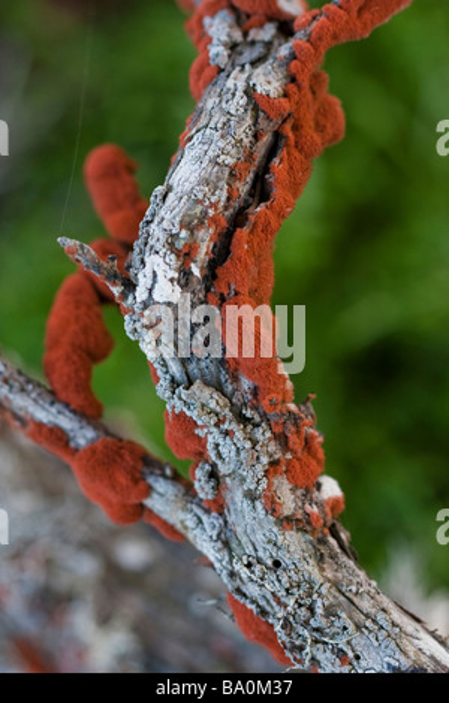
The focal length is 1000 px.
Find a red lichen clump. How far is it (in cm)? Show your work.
Position in the image: (77, 343)
Edges: (75, 409), (78, 272)
Apparent size = sqrt((78 - 75)^2 + (409 - 272)^2) = 137 px
Real size: about 3.0 cm
Distance = focal length * real size / apparent size = 1000 * 3.0 / 137 = 21.9 cm
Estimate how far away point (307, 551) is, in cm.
20.1
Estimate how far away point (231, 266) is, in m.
0.190
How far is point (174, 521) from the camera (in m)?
0.216
